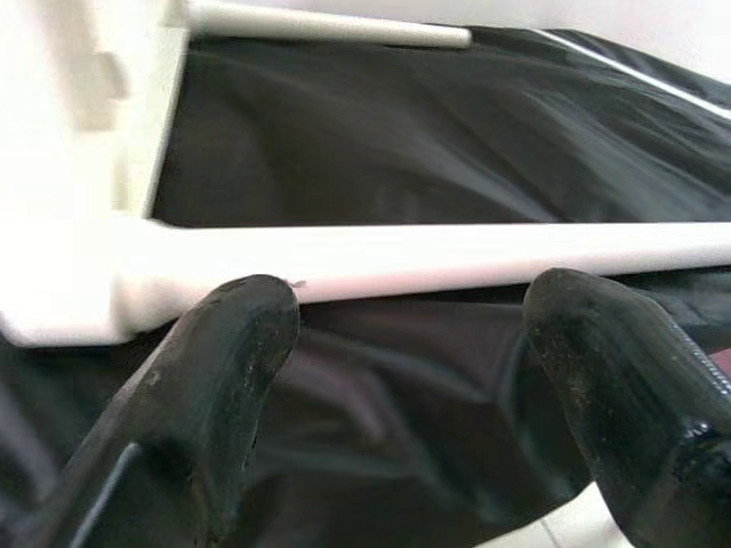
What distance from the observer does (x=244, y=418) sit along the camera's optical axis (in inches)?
2.91

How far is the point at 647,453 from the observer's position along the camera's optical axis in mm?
62

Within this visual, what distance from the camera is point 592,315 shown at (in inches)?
2.90

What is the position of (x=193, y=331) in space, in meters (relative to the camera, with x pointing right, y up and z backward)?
(-0.026, -0.009, -0.069)

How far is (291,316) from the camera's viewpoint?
9.6cm

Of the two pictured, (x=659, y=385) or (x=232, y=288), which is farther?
(x=232, y=288)

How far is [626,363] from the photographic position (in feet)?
0.22

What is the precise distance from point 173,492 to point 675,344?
0.07m

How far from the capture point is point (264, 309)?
0.08 meters

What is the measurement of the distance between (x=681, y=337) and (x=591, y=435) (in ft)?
0.07

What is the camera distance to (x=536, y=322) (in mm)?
93

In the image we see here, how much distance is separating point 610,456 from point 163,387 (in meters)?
0.07

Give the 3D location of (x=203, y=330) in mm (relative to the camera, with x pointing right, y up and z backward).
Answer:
(-25, -9, -69)

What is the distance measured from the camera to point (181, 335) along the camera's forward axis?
0.228 feet

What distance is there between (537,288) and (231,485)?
0.218 feet

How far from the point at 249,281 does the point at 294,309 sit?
0.01 metres

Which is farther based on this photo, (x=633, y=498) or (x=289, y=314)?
(x=289, y=314)

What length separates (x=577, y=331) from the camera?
0.250ft

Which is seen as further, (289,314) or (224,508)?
(289,314)

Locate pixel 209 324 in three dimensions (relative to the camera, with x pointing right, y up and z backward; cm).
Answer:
(-2.4, -0.8, -7.1)
